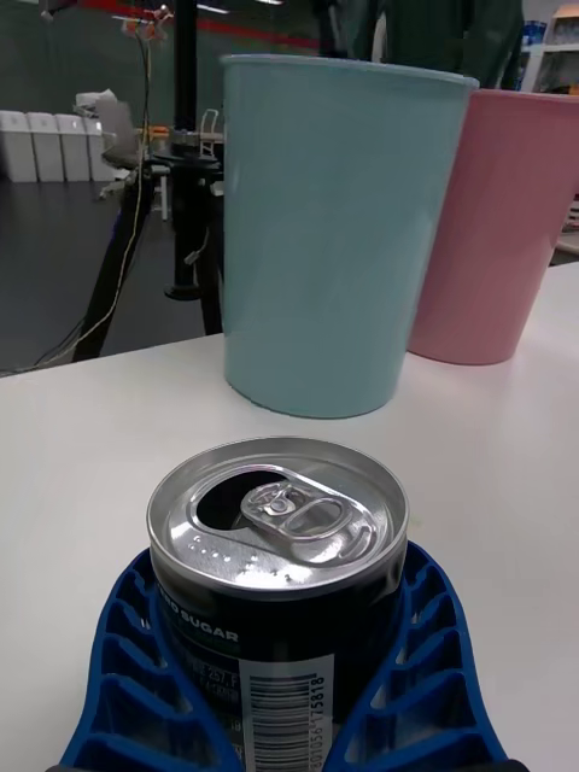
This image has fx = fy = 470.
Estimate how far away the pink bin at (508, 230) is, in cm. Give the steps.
Actual size ≈ 22.0 cm
Edge pixels: (469, 364), (537, 95)
Apparent size = √((537 − 469)² + (364 − 95)²) = 277 px
Depth = focal length × actual size ÷ apparent size = 470 × 22.0 ÷ 277 = 37.3 cm
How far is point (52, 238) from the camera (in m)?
3.712
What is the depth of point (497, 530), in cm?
27.1
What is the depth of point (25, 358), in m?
2.072
